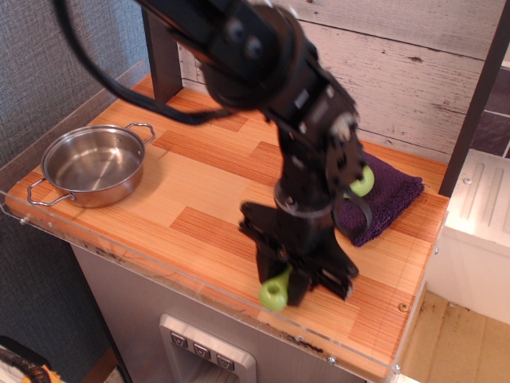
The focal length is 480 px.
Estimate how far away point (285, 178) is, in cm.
31.1
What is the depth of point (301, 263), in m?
0.360
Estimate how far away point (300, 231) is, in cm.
32.9
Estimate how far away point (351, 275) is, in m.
0.332
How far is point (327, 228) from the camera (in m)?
0.354
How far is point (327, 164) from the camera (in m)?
0.273
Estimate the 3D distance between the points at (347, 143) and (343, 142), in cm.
0.5
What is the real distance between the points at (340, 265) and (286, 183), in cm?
7.3
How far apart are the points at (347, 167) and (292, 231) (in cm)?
6.8
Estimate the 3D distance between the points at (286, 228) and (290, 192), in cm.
3.4
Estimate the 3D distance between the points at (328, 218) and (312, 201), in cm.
4.4
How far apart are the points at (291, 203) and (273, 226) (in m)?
0.050
